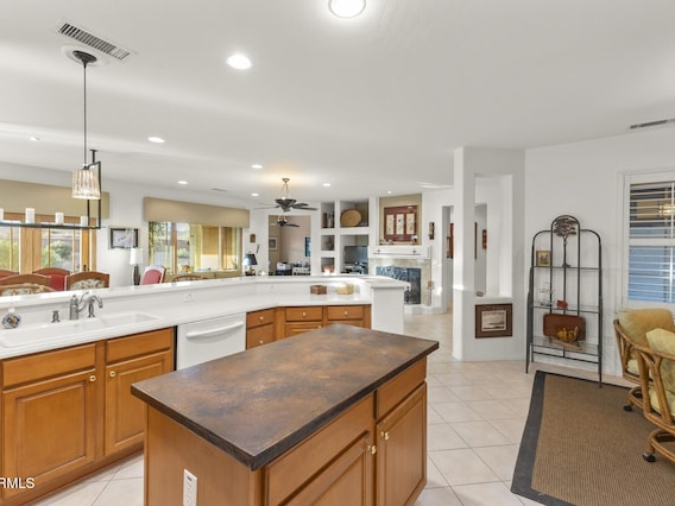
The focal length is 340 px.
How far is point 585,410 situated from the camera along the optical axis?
297 cm

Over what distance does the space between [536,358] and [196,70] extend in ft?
15.3

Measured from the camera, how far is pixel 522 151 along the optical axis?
168 inches

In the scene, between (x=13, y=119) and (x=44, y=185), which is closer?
(x=13, y=119)

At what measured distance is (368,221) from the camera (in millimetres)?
8816

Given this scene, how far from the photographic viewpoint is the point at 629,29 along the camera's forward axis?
1940 millimetres

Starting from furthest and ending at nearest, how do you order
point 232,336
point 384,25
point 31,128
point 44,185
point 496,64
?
1. point 44,185
2. point 31,128
3. point 232,336
4. point 496,64
5. point 384,25

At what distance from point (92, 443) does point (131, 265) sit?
5.25 m

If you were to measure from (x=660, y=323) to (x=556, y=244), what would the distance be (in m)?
1.40

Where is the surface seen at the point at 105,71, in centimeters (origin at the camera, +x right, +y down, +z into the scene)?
(-163, -127, 238)

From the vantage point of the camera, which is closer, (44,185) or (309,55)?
(309,55)

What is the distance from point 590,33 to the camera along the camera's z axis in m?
1.99

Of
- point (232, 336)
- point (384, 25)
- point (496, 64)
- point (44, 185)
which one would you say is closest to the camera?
point (384, 25)

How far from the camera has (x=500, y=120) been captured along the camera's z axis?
10.9 ft

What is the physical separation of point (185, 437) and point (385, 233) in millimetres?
7611

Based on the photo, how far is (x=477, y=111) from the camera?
3.09 m

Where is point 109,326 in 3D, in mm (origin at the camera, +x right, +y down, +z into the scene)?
(-1648, 530, 2448)

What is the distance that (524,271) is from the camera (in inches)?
167

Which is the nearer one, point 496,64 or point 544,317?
point 496,64

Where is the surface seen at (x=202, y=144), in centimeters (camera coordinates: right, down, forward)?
(-163, -131, 412)

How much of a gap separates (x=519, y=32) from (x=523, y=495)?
263 cm

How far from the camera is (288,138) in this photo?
12.8 ft

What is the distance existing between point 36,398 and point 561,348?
465 cm
